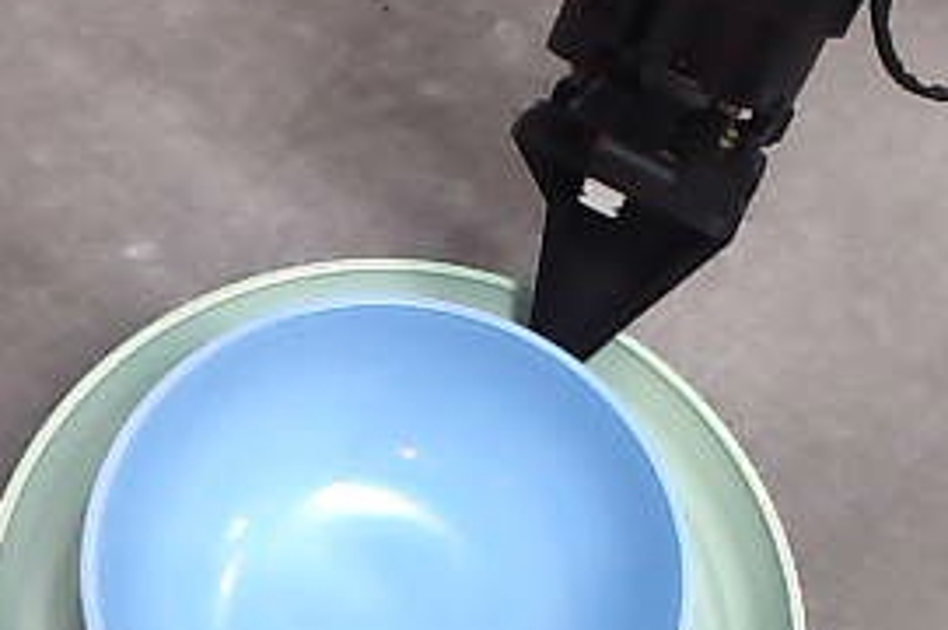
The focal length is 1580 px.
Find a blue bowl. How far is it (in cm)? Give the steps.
Pixel: (390, 575)
Opposite edges: (82, 579), (683, 579)
Span in pixels = 683 - 82 = 601 px
Physical span ~ 14.9 cm
Distance from the camera = focal length * physical span / span in pixels = 1580 * 14.9 / 601 = 39.2 cm
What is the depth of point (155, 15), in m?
0.564
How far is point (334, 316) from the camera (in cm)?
42.8
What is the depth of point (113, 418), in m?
0.432
